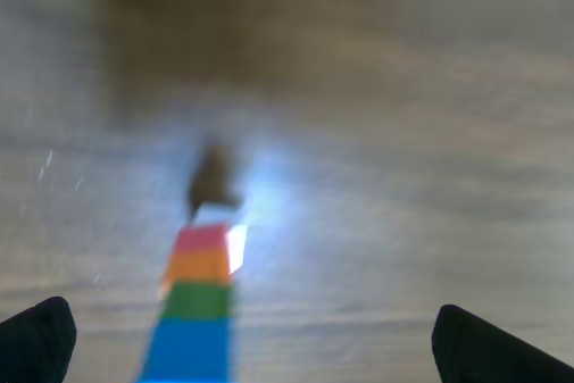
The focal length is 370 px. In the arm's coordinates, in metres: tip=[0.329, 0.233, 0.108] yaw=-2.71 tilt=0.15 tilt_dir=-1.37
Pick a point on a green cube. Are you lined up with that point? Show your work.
Green cube: at (199, 300)
Spot straight below the gripper: (248, 189)
Error right in the image ≈ -0.019 m
Error up in the image ≈ -0.018 m
Image right, in the arm's axes = (cos(yaw), sin(yaw)) = (cos(-2.71), sin(-2.71)) = (-0.908, -0.418)
Image up, in the arm's axes = (-sin(yaw), cos(yaw)) = (0.418, -0.908)
Move = error right × image right + error up × image up = -0.019 × (-0.908, -0.418) + (-0.018) × (0.418, -0.908) = (0.010, 0.024) m
New position = tip + move = (0.329, 0.233) + (0.010, 0.024) = (0.339, 0.257) m
Length of the move = √(0.010² + 0.024²) = 0.026 m
Lined up (within 0.02 m)? 0.026 ≥ 0.02, so no
